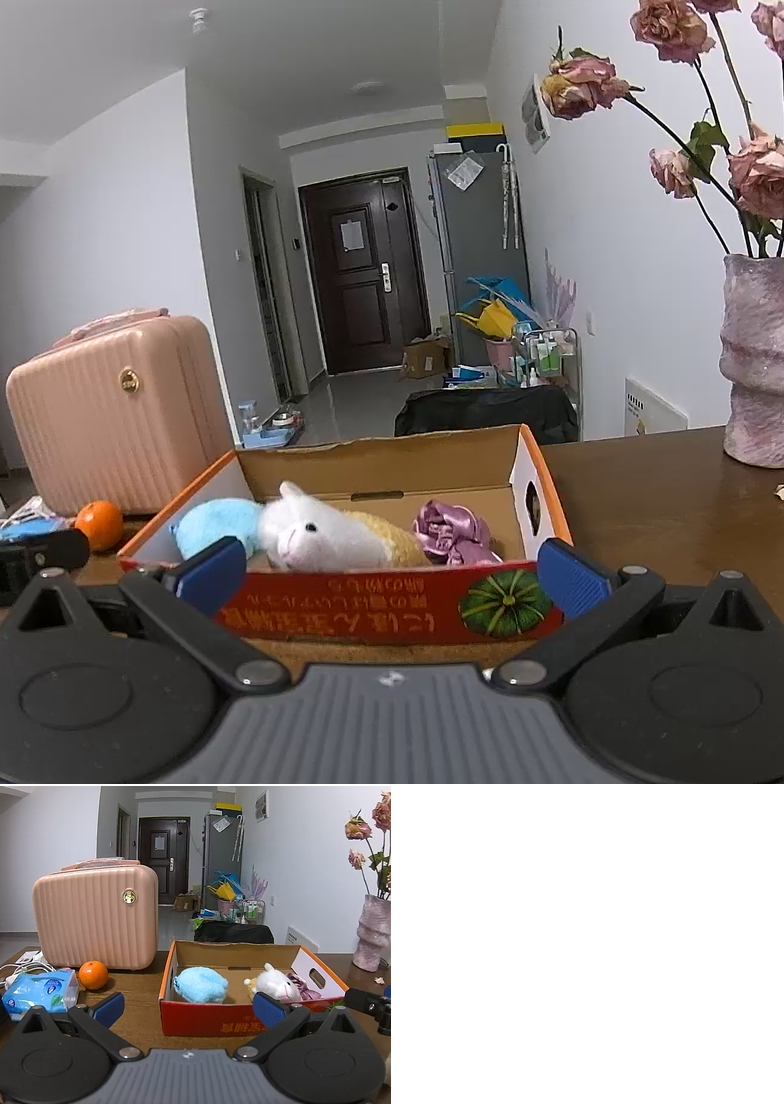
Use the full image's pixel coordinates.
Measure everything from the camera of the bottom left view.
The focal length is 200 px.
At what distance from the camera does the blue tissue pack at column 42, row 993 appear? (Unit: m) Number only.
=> 0.26
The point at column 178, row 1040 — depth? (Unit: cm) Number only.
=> 28
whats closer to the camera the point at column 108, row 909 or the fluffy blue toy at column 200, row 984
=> fluffy blue toy at column 200, row 984
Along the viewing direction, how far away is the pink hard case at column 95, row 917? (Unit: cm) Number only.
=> 38
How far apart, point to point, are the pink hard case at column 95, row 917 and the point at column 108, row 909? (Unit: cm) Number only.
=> 3
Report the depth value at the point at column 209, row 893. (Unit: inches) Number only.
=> 114
